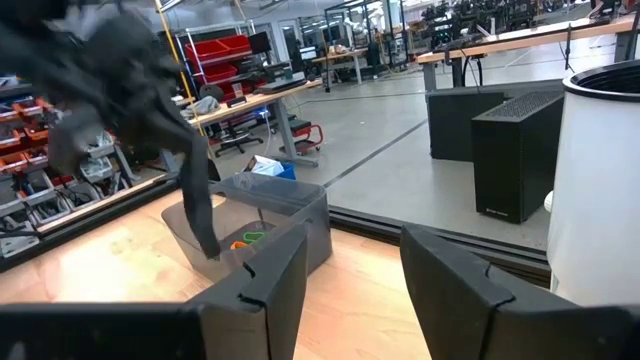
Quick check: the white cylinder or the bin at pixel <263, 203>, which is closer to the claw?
Closer one's the white cylinder.

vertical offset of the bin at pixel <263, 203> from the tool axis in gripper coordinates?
Shift 0.144 m down.

